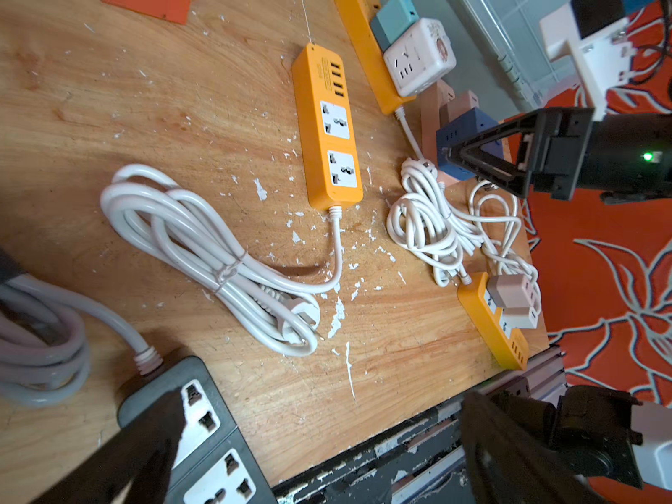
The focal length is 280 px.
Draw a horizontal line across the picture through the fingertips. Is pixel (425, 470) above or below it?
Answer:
below
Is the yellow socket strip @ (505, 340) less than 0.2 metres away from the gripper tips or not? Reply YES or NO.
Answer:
NO
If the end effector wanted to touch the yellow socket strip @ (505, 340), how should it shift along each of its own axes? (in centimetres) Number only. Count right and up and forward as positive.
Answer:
[27, -21, 24]
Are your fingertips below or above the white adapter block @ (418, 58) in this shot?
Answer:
below
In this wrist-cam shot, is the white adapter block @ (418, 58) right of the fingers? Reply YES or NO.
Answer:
YES
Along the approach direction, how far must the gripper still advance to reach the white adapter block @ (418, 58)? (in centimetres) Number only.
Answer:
31
